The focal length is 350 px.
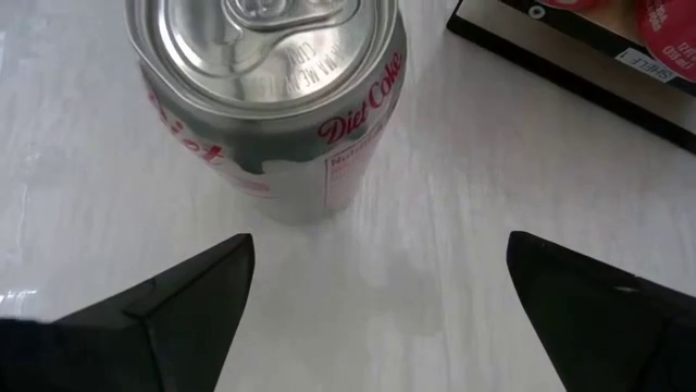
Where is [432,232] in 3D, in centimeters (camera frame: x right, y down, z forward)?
(4.5, 1.9, 18.1)

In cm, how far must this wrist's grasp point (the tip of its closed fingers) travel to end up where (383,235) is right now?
7.1

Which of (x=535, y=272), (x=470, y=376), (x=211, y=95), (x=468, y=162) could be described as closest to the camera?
(x=211, y=95)

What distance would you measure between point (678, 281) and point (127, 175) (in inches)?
11.53

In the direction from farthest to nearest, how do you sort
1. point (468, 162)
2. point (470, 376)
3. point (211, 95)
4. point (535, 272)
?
point (468, 162) → point (470, 376) → point (535, 272) → point (211, 95)

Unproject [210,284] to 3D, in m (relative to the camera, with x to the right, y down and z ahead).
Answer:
(-0.029, 0.019, 0.076)

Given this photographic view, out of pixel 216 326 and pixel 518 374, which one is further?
pixel 518 374

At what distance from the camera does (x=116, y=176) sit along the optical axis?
0.585ft

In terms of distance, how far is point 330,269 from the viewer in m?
0.175

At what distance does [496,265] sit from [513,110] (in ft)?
0.285

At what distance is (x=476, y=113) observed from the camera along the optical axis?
19.5cm

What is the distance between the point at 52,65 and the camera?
18.8cm

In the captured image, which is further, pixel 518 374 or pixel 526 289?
pixel 518 374

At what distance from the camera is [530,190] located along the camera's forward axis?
18.8 centimetres

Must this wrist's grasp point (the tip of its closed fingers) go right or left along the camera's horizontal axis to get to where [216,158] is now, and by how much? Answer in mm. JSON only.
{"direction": "left", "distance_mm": 38}

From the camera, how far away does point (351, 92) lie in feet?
0.227

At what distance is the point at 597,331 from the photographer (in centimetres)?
7.6

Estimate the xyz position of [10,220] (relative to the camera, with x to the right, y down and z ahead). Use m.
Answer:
(-0.166, 0.013, 0.171)

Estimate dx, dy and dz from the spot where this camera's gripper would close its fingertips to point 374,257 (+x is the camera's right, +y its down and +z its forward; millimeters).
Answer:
(4, 13, 68)

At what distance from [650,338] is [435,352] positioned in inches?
4.66

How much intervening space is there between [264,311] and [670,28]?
0.212 meters

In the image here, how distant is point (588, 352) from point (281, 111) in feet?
0.279

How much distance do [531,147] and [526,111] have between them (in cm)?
2.1

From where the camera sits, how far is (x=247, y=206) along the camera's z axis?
17.9 cm

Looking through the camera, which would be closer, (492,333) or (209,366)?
(209,366)

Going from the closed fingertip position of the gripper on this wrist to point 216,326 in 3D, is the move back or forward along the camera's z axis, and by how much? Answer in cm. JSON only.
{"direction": "back", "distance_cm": 2.9}

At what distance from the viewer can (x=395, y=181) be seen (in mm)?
185
